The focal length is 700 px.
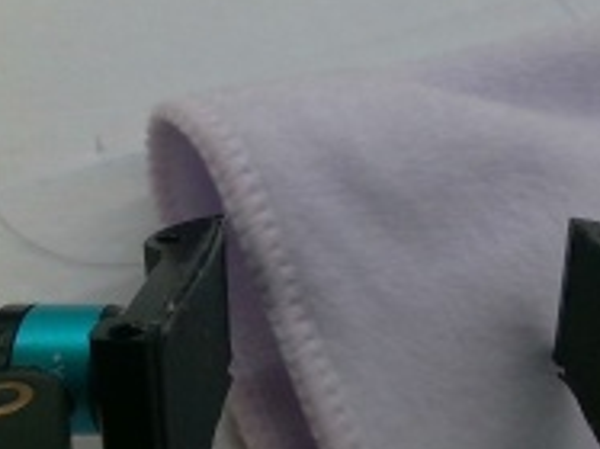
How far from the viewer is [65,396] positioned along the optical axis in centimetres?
6.9

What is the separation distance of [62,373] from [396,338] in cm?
4.6

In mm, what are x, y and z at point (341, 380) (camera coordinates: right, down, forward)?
(6, 21, 93)

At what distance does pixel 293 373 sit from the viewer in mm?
93

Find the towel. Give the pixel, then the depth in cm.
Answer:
[547, 222], 11.8 cm

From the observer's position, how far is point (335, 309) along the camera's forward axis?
9.8cm

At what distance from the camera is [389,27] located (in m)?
0.163

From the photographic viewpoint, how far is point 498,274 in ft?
0.360

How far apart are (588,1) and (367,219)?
0.111 meters

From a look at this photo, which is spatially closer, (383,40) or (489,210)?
(489,210)

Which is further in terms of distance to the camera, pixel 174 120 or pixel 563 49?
pixel 563 49

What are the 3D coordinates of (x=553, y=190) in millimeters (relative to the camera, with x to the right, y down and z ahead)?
(45, -6, 123)

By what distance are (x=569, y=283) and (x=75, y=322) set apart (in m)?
0.066

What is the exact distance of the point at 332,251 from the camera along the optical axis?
0.101 meters

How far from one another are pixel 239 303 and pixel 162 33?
0.077 m

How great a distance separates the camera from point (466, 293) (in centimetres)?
10.7

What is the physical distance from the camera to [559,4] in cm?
17.5
